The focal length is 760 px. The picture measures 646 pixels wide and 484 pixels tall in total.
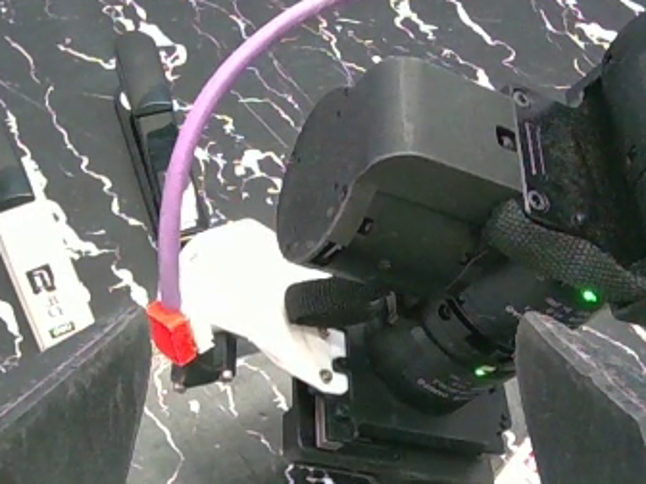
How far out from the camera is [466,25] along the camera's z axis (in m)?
0.602

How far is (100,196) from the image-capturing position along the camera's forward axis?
484mm

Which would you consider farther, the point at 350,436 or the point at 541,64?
the point at 541,64

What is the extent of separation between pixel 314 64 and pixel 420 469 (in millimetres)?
339

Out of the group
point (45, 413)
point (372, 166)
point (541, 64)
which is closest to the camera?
point (45, 413)

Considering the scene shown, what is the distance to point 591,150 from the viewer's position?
0.769 feet

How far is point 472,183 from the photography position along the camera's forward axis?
20.6cm

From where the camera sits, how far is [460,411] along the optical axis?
314mm

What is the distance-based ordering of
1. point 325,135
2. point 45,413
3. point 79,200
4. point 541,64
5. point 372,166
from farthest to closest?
point 541,64 → point 79,200 → point 325,135 → point 372,166 → point 45,413

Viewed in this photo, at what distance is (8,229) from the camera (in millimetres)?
414

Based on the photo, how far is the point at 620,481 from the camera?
0.094 m

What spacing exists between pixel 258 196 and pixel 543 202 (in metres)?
0.303

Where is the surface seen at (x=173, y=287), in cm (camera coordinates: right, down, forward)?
(-5.4, 1.6, 27.4)

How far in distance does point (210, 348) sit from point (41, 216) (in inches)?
7.40

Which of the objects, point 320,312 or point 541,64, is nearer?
point 320,312

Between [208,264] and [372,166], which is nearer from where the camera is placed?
[372,166]

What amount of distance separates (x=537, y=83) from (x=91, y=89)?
33.1 cm

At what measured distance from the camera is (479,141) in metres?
0.211

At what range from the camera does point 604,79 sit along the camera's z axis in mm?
229

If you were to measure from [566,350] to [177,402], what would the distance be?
1.080 feet

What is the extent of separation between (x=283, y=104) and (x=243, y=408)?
22.5 cm

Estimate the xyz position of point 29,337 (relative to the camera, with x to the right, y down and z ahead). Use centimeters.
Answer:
(-16.5, 5.4, 42.8)

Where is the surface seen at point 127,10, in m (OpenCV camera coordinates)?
(-0.148, -0.176, 0.573)
